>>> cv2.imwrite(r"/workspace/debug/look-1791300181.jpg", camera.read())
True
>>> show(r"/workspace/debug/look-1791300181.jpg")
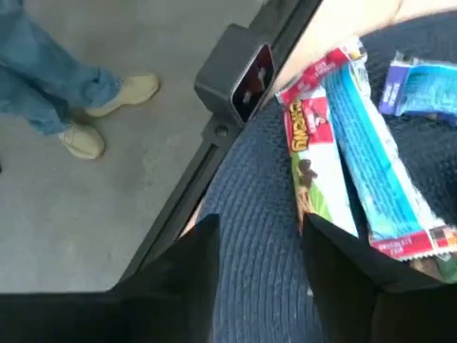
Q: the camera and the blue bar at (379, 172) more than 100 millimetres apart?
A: Yes
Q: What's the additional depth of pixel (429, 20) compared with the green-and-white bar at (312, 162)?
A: Close to 27 millimetres.
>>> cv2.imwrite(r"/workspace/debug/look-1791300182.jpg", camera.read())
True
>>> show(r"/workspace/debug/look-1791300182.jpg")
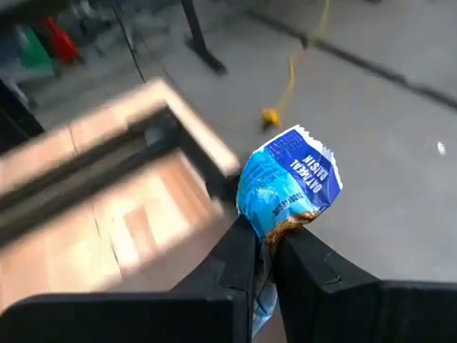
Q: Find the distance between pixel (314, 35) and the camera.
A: That's 2189 millimetres.
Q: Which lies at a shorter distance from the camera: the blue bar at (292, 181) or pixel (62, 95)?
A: The blue bar at (292, 181) is closer.
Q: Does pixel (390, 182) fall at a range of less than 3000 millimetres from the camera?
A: Yes
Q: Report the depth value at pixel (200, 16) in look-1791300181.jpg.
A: 1178 millimetres, roughly.
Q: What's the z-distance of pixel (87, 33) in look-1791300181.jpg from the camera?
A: About 1260 millimetres from the camera.
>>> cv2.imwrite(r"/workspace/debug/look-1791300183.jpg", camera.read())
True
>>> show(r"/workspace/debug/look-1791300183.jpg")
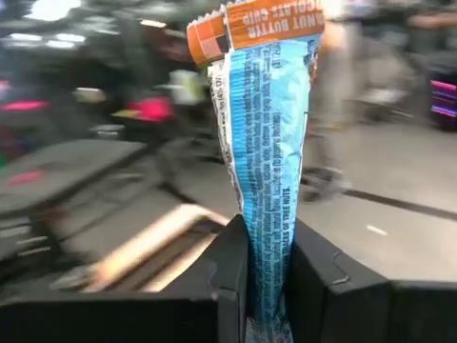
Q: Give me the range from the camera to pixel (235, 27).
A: 80 millimetres or so.
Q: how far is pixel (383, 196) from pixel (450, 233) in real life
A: Somewhere around 471 millimetres.
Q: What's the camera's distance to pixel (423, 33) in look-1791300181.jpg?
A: I'd estimate 203 millimetres.
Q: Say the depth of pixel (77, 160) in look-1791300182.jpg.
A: It's roughly 399 millimetres from the lens.
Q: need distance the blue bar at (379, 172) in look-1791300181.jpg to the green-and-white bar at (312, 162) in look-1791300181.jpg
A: Close to 38 millimetres.
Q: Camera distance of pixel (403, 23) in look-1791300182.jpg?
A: Pixel (403, 23) in look-1791300182.jpg sits about 2044 millimetres away.
